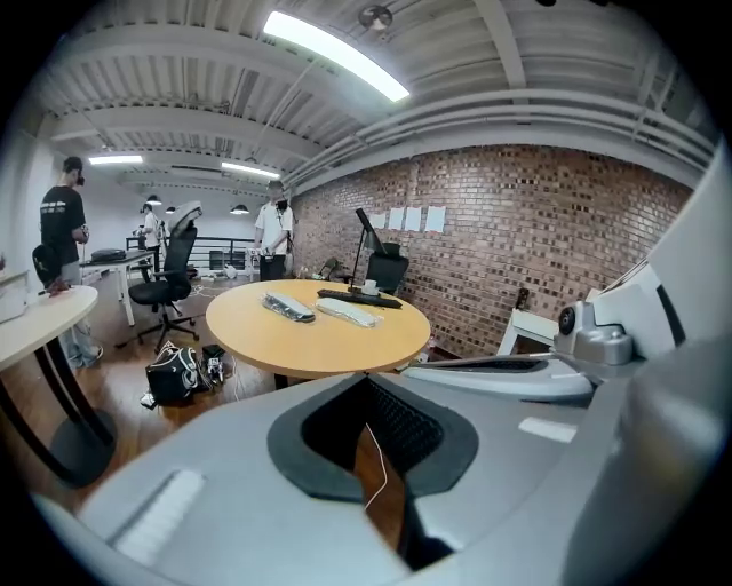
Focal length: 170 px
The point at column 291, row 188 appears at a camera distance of 451cm.
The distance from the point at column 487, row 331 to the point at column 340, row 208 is 304cm.
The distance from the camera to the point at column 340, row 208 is 307cm.
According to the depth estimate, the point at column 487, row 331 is 152cm from the camera.
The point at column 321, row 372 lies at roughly 36cm from the camera.
